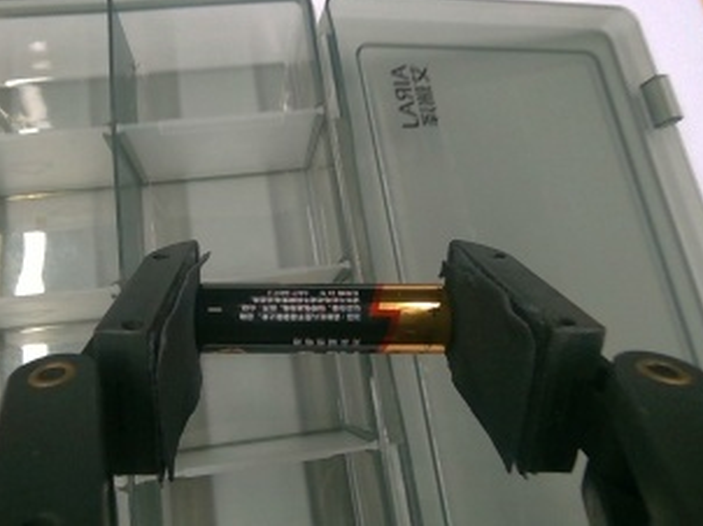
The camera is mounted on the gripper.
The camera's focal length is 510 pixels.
Is it accurate to tell a viewer of this photo that the battery at (257, 320) sits on the right side of the lid?
no

To push the battery at (257, 320) toward the lid, which side of the battery at (257, 320) does my hand go on, right or left, from the camera's view?
left

Cutting away the image from the bottom up, is the lid gone before the battery at (257, 320)?
no

In OpenGL-style texture coordinates with v = 0 at the bottom of the image, which has the greater v, the battery at (257, 320) or the lid?
the lid

Would the lid need a longer hook than the battery at (257, 320) to pull it in to the camera?
yes

Under the rule 'ignore the battery at (257, 320) unless it is the nearer of it and the lid to the lens', is the battery at (257, 320) ignored?
no

